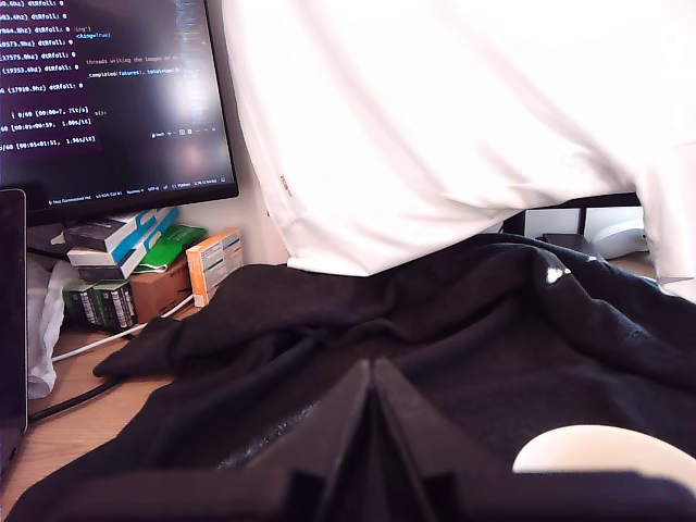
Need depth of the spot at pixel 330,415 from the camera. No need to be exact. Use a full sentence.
Measured from the camera, the spot at pixel 330,415 is 10cm away.
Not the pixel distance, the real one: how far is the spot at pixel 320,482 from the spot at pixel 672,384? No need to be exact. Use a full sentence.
The distance from the spot at pixel 320,482 to the spot at pixel 672,384 is 39cm.
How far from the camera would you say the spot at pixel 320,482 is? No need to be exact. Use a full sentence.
The distance from the camera to the spot at pixel 320,482 comes out to 7cm.
